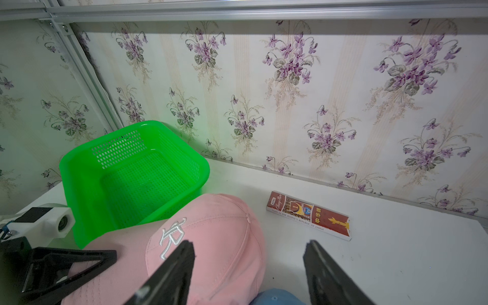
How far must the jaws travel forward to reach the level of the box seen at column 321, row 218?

9.0in

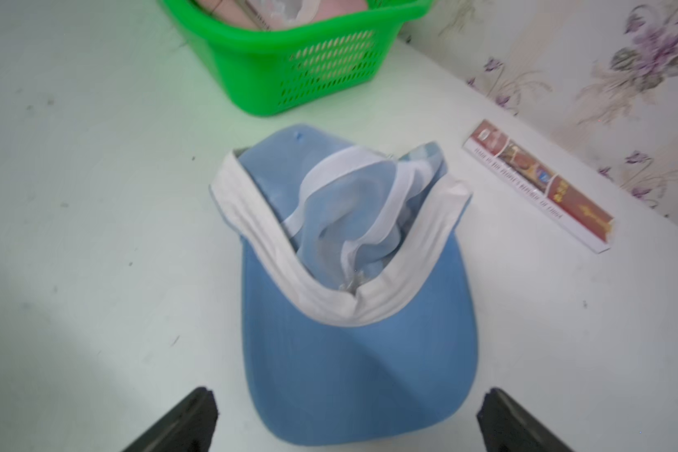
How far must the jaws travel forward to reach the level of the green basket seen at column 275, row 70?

8.4in

